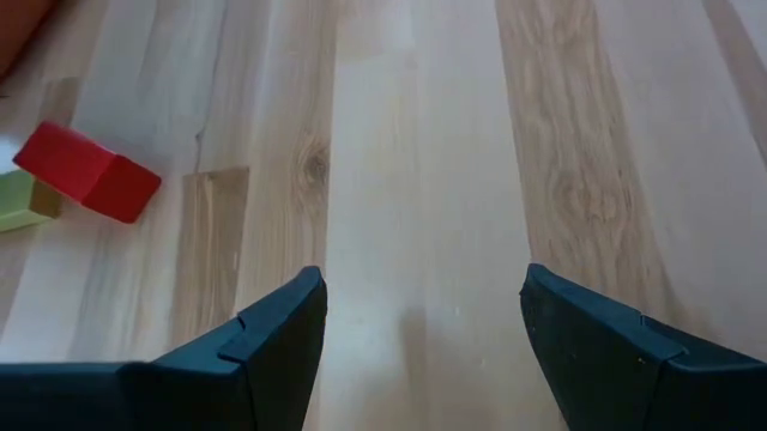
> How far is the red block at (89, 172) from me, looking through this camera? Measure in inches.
7.3 inches
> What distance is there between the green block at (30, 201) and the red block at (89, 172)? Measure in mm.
56 millimetres
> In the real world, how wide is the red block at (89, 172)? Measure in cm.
2.7 centimetres
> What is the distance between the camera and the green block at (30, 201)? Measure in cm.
20.9 centimetres
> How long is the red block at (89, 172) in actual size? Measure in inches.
2.7 inches
